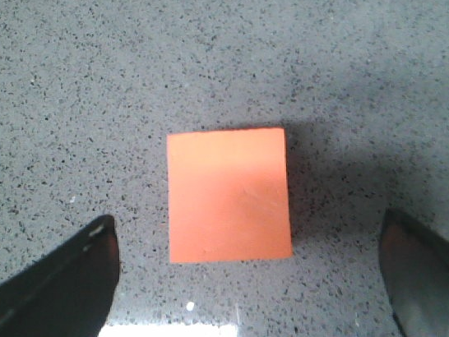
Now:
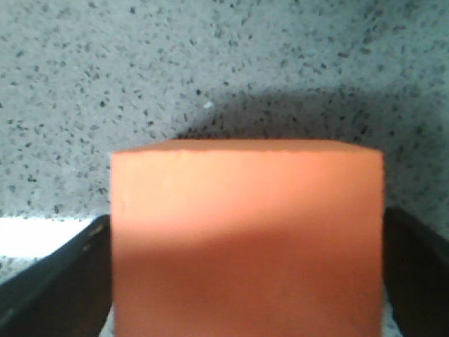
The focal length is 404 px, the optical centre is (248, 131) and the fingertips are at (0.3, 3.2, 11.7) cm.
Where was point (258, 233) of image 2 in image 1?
[232, 167]
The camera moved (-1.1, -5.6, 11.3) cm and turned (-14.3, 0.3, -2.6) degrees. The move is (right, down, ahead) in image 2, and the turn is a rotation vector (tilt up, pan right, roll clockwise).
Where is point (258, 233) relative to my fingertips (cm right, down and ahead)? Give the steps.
Match in image 1: (232, 167)
Lens distortion: small
With the camera's turn undone = (232, 167) rotated by (14.3, -0.3, 2.6) degrees = (230, 65)
Disparity in y = 65 - 233 = -168 px
Pixels from centre = 65 - 131 = -66 px
Depth = (focal length * move down - pixels from centre * move ahead) / disparity = (404 * (-5.6) - (-66) * 11.3) / (-168) = (-2262.4 - (-745.8)) / (-168) = -1516.6 / (-168) = 9.0 cm
Right of the camera = (x - centre x) * depth / focal length = (258 - 248) * 9.0 / 404 = 0.2 cm
Down from the camera = (y - centre y) * depth / focal length = (233 - 131) * 9.0 / 404 = 2.3 cm
From the fingertips = (right, down, depth) - fingertips = (0.2, 2.3, 9.0) - (0.3, 3.2, 11.7) = (-0.1, -0.9, -2.7) cm
Between the fingers? no
